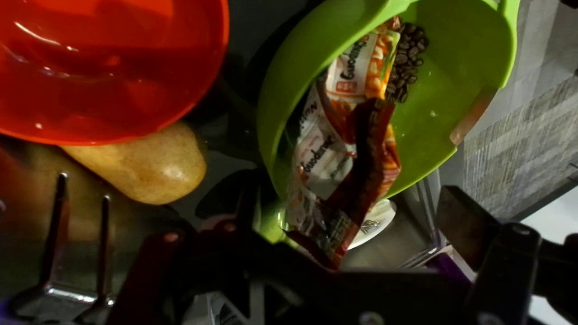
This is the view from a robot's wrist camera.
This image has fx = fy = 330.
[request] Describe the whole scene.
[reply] A dimly lit view from above shows a red bowl at the top left and a green bowl or colander near the middle. Shiny food packets and some small dark brown pieces like coffee beans are in the green one, and a yellowish-brown item like a potato or pear sits below the red one. Dark gripper parts show along the bottom, and a grey woven-looking surface is at the right.
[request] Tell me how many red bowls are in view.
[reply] One
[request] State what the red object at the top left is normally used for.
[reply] Holding or serving food
[request] closer one? the point near 166,164 / the packet near 323,153
[reply] the packet
[request] Looking from the camera, how much further away is the bowl near 435,108 than the spot at 379,89?
[reply] 5.6 inches
